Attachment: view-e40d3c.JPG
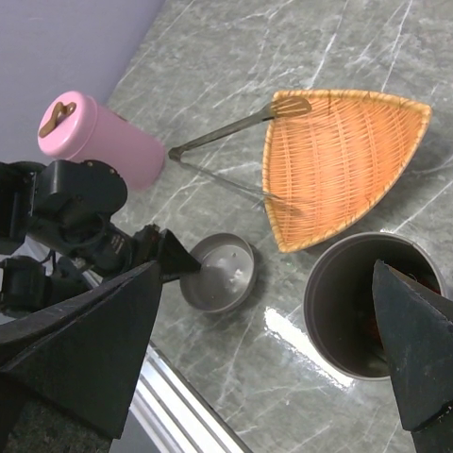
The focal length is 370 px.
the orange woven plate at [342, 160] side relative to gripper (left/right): Right.
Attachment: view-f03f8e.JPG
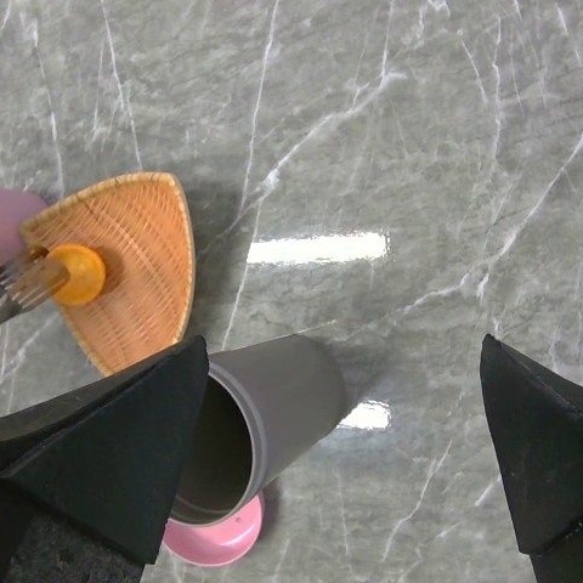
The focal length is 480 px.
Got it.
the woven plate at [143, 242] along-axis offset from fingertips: 0.265 metres.
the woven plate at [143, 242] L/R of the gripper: Left.
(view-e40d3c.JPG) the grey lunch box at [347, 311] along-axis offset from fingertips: 0.088 metres.
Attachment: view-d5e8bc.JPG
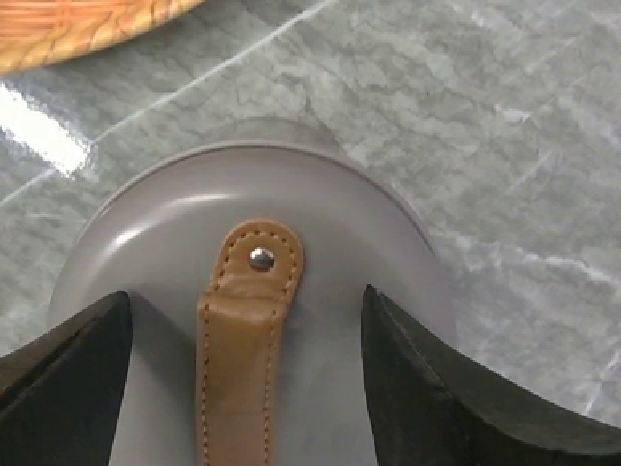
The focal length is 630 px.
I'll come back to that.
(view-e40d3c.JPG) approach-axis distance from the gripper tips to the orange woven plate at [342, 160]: 0.287 metres.
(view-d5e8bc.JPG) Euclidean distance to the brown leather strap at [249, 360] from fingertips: 0.015 metres.
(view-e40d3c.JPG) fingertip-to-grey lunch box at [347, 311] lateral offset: 0.074 metres right.
